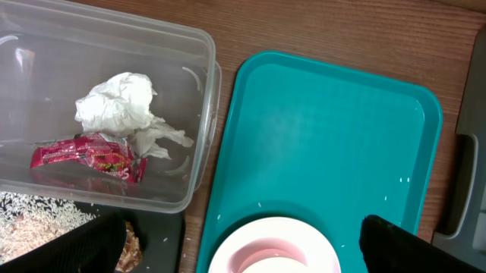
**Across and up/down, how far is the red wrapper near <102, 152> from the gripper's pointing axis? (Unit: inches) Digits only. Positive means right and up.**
(-6.5, -2.8)

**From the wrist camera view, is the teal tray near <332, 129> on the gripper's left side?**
No.

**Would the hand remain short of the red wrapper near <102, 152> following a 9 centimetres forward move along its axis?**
Yes.

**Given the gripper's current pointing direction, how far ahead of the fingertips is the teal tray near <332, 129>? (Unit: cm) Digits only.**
25.6

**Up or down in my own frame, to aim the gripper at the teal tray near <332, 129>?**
down

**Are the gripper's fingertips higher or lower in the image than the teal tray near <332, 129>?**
Lower.

